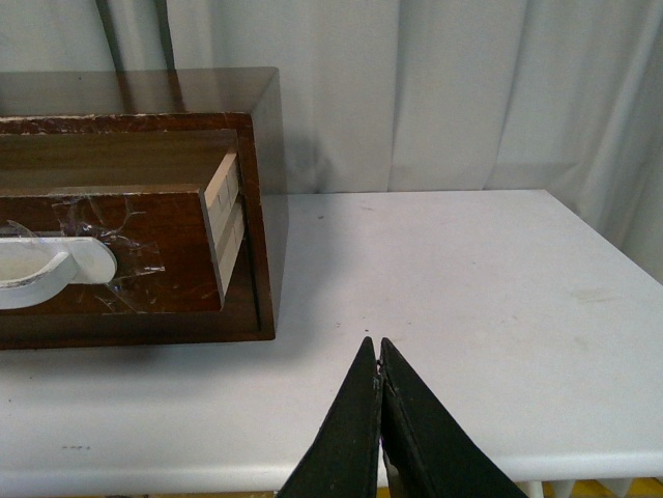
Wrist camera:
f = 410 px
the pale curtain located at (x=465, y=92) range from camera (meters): 0.580
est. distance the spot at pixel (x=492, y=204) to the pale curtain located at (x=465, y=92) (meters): 0.174
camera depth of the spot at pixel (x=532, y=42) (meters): 0.546
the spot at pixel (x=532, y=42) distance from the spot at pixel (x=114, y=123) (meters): 0.533
